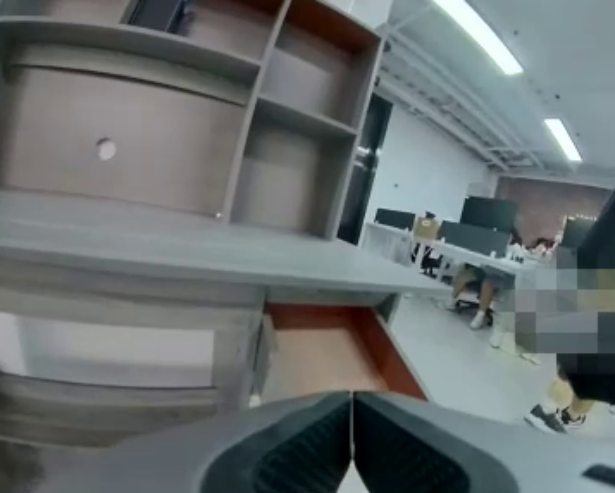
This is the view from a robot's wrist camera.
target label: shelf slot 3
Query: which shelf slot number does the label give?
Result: The label gives shelf slot 3.
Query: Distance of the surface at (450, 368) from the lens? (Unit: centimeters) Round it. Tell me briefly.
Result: From the viewpoint of this photo, the surface at (450, 368) is 127 centimeters away.
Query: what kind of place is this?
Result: an indoor office
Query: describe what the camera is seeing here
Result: A gripper is in front of a grey desk with shelves above it and an open, empty-looking drawer, with people and workstations in the background.
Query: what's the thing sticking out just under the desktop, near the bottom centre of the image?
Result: It's an open drawer with a reddish-brown interior.
